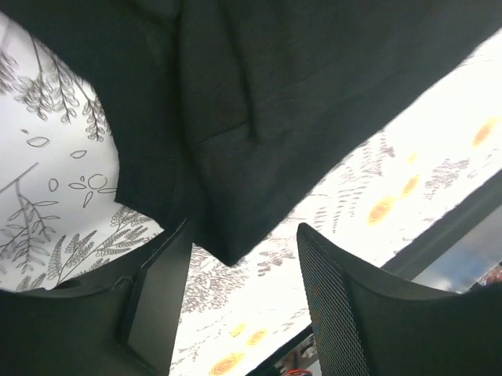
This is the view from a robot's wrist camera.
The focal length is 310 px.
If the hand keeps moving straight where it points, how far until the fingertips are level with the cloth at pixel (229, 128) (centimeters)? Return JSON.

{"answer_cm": 2.7}

